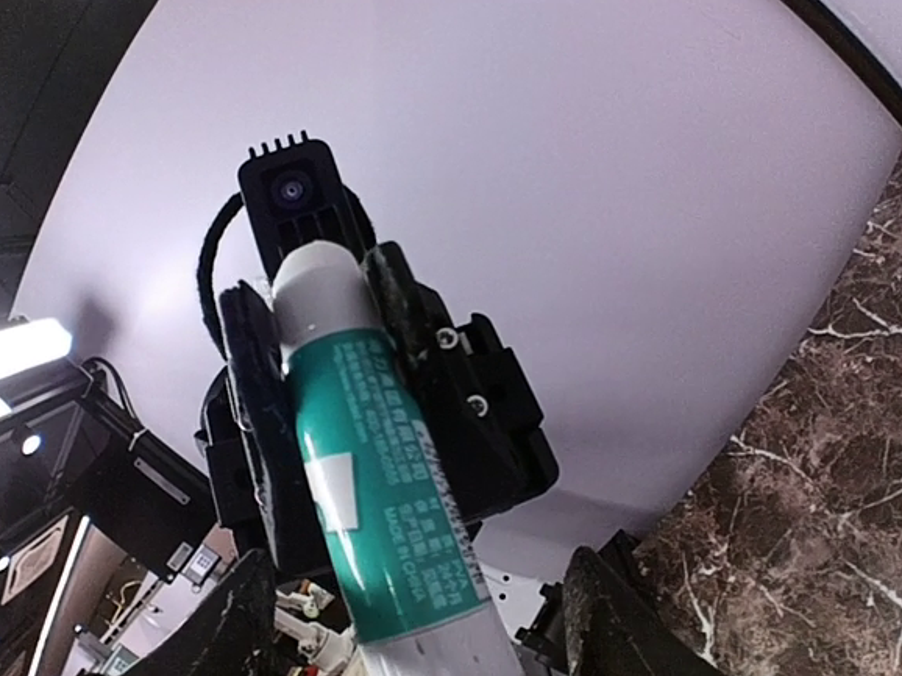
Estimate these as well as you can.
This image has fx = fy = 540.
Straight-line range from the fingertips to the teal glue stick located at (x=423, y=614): 0.9 in.
